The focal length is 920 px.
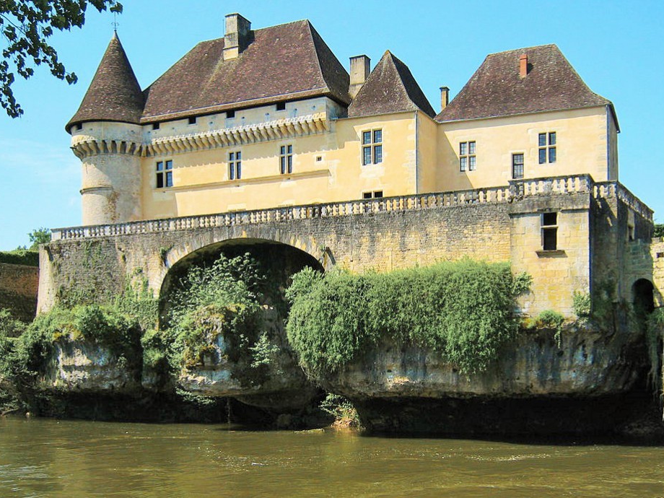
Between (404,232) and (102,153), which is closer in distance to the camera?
(404,232)

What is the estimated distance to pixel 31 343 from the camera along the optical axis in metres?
31.3

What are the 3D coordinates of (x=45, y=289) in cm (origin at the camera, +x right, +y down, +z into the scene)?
(-1035, 145, 3351)

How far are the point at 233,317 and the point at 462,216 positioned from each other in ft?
24.2

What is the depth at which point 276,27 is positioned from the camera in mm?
35714

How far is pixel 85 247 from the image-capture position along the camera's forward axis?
3242 cm

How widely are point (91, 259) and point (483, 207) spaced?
14.6 meters

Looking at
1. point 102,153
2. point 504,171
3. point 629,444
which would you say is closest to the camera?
point 629,444

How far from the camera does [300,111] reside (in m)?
32.3

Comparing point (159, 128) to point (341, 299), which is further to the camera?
point (159, 128)

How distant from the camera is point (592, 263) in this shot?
2331 cm

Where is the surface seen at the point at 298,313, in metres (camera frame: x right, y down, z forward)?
(-0.92, 1.78, 25.25)

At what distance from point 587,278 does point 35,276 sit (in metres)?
27.2

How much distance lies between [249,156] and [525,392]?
577 inches

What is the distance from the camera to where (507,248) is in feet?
79.4

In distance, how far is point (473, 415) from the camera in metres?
25.3

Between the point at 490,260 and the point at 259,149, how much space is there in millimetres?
11926

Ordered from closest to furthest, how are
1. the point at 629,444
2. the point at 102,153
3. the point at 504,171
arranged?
the point at 629,444 < the point at 504,171 < the point at 102,153

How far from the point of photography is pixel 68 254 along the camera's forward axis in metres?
32.9

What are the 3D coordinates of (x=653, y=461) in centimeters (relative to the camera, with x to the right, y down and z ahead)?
(709, 469, 1998)

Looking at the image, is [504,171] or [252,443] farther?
[504,171]

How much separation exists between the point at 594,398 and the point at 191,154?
58.2 ft

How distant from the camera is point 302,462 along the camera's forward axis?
21033 millimetres
